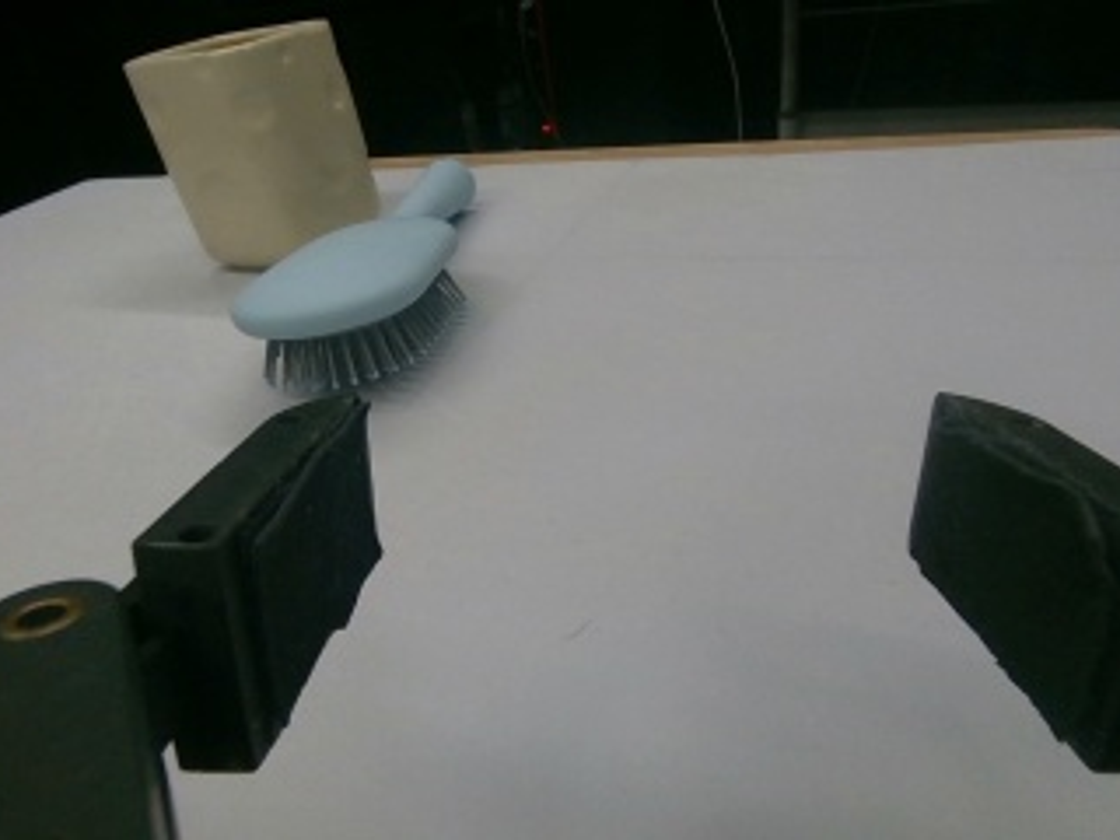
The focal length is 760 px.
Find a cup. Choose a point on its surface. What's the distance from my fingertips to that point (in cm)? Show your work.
Where the fingertips would meet: at (643, 463), depth: about 11.2 cm
Cup: at (243, 92), depth: about 34.5 cm
Ahead = object depth - fingertip depth = 34.5 - 11.2 = 23.3 cm
Right of the fingertips: about -16.4 cm
Down from the fingertips: about -15.6 cm
Total distance = sqrt(ahead^2 + right^2 + down^2) = sqrt(23.3^2 + (-16.4)^2 + (-15.6)^2) = 32.5 cm
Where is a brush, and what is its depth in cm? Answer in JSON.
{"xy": [351, 306], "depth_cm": 24.7}
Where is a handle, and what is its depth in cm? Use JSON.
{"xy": [442, 190], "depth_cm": 40.6}
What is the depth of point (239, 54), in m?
0.34
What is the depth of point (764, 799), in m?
0.14
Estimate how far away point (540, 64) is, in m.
1.75
